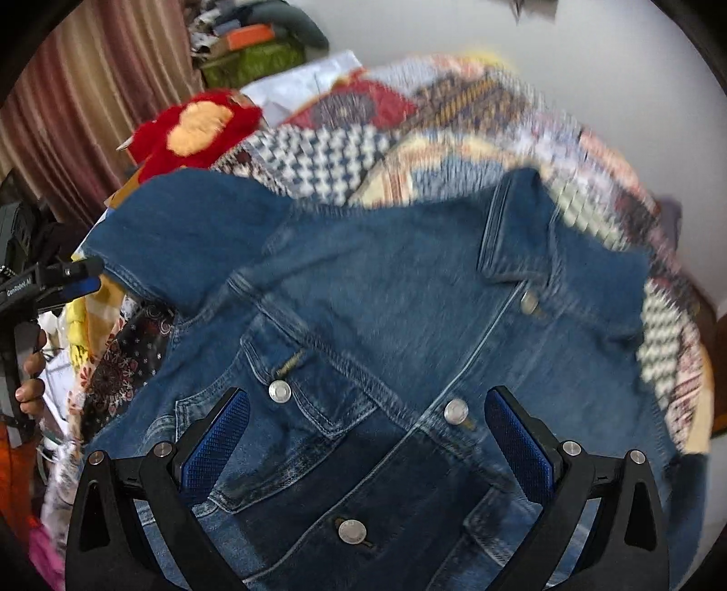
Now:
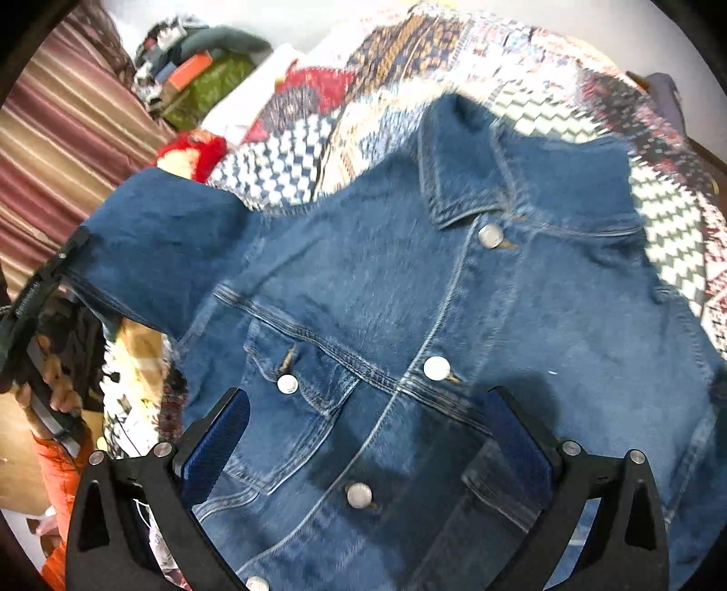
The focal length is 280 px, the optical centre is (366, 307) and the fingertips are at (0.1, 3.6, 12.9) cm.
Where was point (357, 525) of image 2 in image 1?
[347, 561]
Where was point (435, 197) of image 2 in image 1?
[492, 252]
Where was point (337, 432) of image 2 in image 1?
[336, 458]
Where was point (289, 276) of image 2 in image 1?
[314, 279]
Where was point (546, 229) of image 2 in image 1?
[572, 310]
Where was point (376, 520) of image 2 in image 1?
[368, 558]
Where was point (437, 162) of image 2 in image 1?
[504, 223]
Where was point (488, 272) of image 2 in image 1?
[518, 333]
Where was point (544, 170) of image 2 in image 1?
[581, 260]
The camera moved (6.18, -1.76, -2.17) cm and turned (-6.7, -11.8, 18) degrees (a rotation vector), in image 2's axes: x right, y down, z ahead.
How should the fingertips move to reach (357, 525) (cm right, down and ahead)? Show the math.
Same point in image 1: (347, 561)
Lens distortion: too large to triangulate
Depth by eye ≈ 14.2 cm
Right of the camera ≈ -0.6 cm
Down from the camera ≈ 14.2 cm
Offset = (right, down, depth) - fingertips = (-0.6, 14.2, 14.2) - (0.1, 3.6, 12.9) = (-0.7, 10.6, 1.3) cm
Between the fingers? no
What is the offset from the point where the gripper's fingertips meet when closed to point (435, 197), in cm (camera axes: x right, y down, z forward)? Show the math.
Same point in image 1: (492, 252)
Lens distortion: small
Corrected for the turn = (492, 252) rotated by (6.7, 11.8, -18) degrees = (542, 156)
Disparity in x = 542 - 435 = 107 px
Pixels from centre = 542 - 366 = 176 px
Depth = (focal length * move right - pixels from centre * move ahead) / disparity = (280 * 6.18 - 176 * (-2.17)) / 107 = (1730.4 - (-381.92)) / 107 = 2112.32 / 107 = 19.7 cm
Right of the camera ≈ 5.2 cm
Down from the camera ≈ -8.4 cm
Offset = (right, down, depth) - fingertips = (5.2, -8.4, 19.7) - (0.1, 3.6, 12.9) = (5.1, -12.0, 6.8) cm
Between the fingers? no
